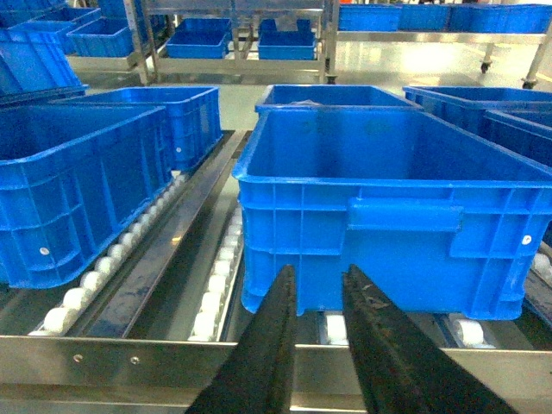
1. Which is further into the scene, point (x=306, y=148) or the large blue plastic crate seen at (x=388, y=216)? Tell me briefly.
Point (x=306, y=148) is the farther one.
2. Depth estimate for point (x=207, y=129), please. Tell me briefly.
98.8 centimetres.
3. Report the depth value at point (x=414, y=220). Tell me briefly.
32.2 centimetres from the camera.
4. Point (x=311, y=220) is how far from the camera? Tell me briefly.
Roughly 34.0 centimetres.
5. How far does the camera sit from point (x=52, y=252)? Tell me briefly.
Roughly 41.5 centimetres.
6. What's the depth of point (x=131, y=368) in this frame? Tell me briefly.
Somewhere near 35.3 centimetres.
